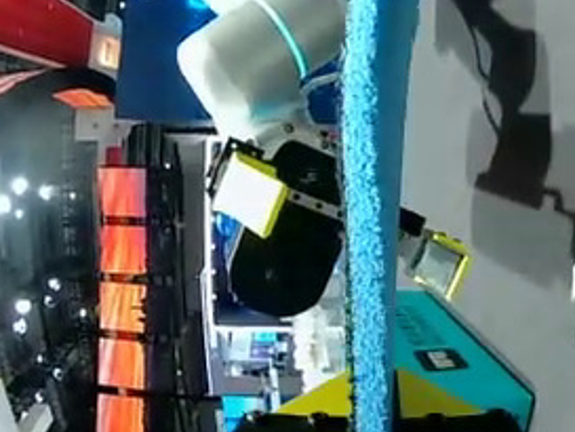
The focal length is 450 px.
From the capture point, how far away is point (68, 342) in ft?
20.745

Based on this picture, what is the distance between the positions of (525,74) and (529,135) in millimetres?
72

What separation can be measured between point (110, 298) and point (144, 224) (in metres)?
1.298

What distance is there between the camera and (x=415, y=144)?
80.8 cm

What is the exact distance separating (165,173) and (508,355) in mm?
6614

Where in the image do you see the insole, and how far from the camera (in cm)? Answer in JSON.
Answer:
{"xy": [378, 125], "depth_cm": 6.3}

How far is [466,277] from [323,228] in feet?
1.234

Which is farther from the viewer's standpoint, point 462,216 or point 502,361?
point 462,216

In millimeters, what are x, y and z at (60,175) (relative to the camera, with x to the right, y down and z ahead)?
(-3569, -579, 6252)

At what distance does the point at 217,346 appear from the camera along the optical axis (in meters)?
6.335

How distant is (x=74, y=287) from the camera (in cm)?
655.6

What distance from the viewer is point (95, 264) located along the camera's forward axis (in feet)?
21.674

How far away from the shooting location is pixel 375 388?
0.069m

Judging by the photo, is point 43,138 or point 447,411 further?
point 43,138

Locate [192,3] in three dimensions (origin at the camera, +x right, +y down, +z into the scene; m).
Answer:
(-0.552, -1.095, 2.139)

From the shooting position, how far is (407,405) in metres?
0.089

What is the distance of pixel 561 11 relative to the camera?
1.134ft

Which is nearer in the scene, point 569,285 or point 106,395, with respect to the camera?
point 569,285
